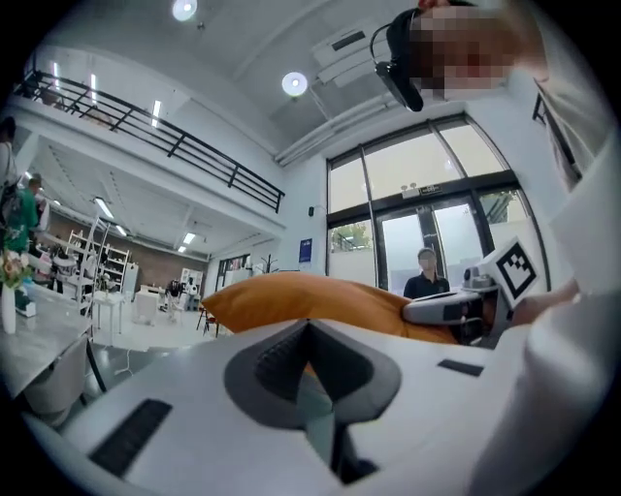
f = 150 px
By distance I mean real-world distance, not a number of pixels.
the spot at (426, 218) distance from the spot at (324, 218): 1.84m
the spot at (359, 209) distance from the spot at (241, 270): 2.99m
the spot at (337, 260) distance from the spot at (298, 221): 1.21m
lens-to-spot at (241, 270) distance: 3.37m
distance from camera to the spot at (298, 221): 3.17m
